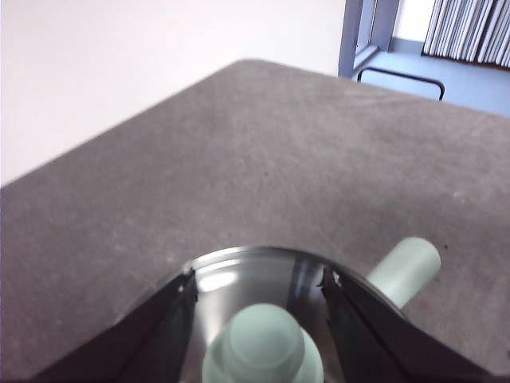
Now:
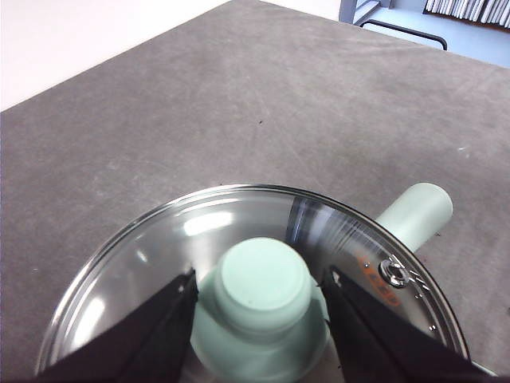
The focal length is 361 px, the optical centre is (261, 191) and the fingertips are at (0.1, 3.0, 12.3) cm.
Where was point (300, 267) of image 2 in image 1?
[295, 333]
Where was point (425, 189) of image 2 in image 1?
[413, 245]
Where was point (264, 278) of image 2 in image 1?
[265, 343]
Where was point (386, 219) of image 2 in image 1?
[378, 275]
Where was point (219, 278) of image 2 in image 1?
[227, 341]
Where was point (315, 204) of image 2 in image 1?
[314, 264]
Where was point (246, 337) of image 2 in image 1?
out of view
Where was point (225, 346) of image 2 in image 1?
out of view
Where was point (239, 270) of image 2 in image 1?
[244, 336]
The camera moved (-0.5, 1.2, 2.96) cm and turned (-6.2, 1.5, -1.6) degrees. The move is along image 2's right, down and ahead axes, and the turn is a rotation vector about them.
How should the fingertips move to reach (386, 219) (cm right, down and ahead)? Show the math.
Same point in image 1: (378, 275)
Lens distortion: small
With the camera's turn undone = (378, 275) rotated by (6.2, -1.5, 1.6) degrees = (364, 237)
Shift in x = 364 − 386 = -22 px
Pixels from centre = 364 − 261 = 103 px
Depth = (focal length × move right − pixels from centre × move ahead) / shift = (361 × (-0.5) − 103 × 2.96) / (-22) = (-180.5 − 304.88) / (-22) = -485.38 / (-22) = 22.1 cm
Right of the camera = (x − centre x) × depth / focal length = (386 − 261) × 22.1 / 361 = 7.7 cm
Down from the camera = (y − centre y) × depth / focal length = (219 − 191) × 22.1 / 361 = 1.7 cm
From the fingertips = (right, down, depth) − fingertips = (7.7, 1.7, 22.1) − (0.1, 3.0, 12.3) = (7.6, -1.3, 9.8) cm
Between the fingers? no
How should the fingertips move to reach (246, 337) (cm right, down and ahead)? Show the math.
Same point in image 1: out of view, so can't triangulate
Estimated depth ≈ 10.4 cm
Right of the camera = (x − centre x) × depth / focal length = (246 − 261) × 10.4 / 361 = -0.4 cm
Down from the camera = (y − centre y) × depth / focal length = (337 − 191) × 10.4 / 361 = 4.2 cm
From the fingertips = (right, down, depth) − fingertips = (-0.4, 4.2, 10.4) − (0.1, 3.0, 12.3) = (-0.5, 1.2, -1.9) cm
Between the fingers? yes
